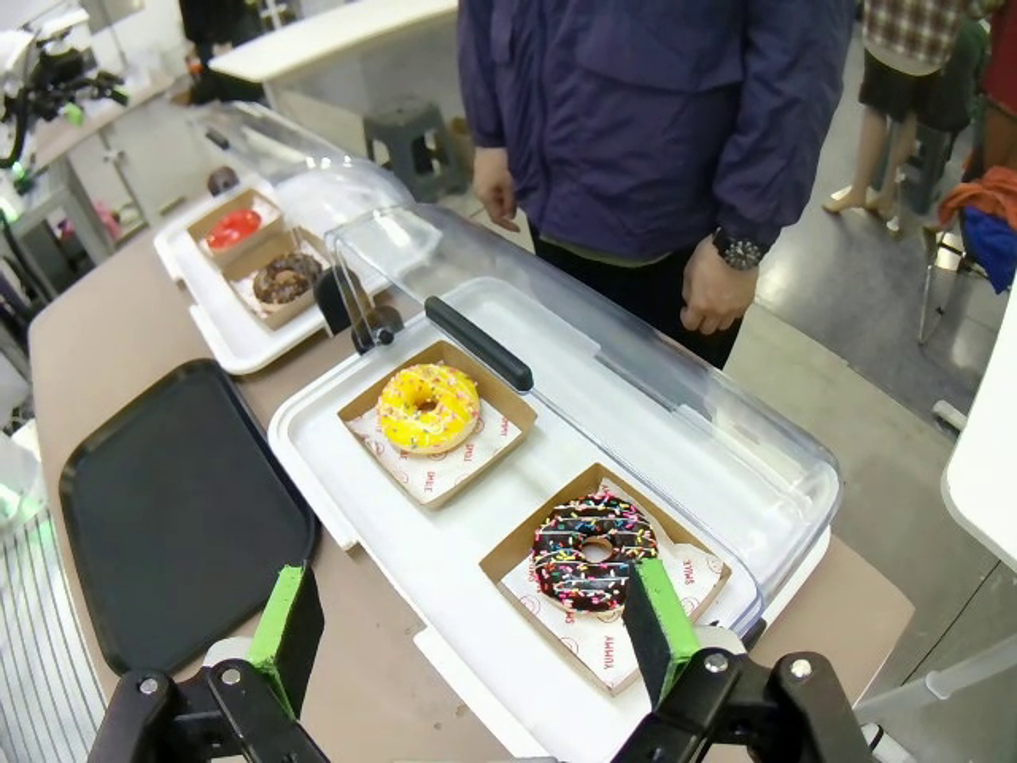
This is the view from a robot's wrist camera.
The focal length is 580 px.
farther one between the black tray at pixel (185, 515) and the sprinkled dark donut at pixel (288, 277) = the sprinkled dark donut
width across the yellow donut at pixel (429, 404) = 9.2 cm
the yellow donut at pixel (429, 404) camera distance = 52.6 cm
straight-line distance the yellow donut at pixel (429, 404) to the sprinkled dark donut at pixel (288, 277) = 30.0 cm
